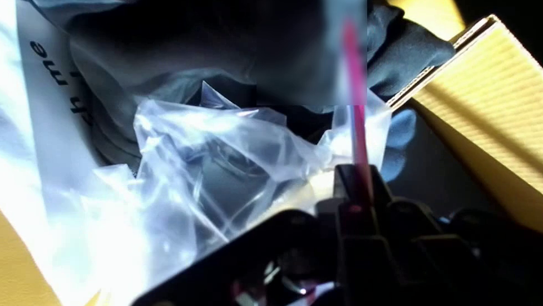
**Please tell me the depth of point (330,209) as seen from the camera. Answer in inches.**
Roughly 5.5 inches from the viewpoint.

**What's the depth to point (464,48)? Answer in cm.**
About 26.9 centimetres from the camera.

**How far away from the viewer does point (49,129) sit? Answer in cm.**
I'd say 28.7 centimetres.

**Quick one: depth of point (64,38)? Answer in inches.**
Close to 13.4 inches.

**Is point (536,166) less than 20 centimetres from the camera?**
no

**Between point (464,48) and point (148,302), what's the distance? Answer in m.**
Approximately 0.259 metres.

